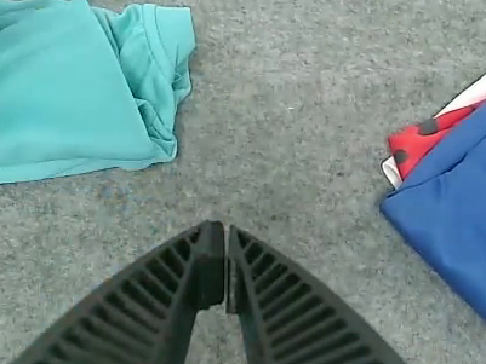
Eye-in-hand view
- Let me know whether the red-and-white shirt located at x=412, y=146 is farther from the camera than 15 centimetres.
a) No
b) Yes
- b
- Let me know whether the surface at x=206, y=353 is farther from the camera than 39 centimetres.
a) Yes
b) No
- b
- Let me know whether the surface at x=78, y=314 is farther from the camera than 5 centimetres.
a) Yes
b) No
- a
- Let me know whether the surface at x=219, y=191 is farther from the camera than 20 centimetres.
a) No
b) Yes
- b
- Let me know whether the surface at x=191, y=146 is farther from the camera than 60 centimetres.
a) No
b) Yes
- a
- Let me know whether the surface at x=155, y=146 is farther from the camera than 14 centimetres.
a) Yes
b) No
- a
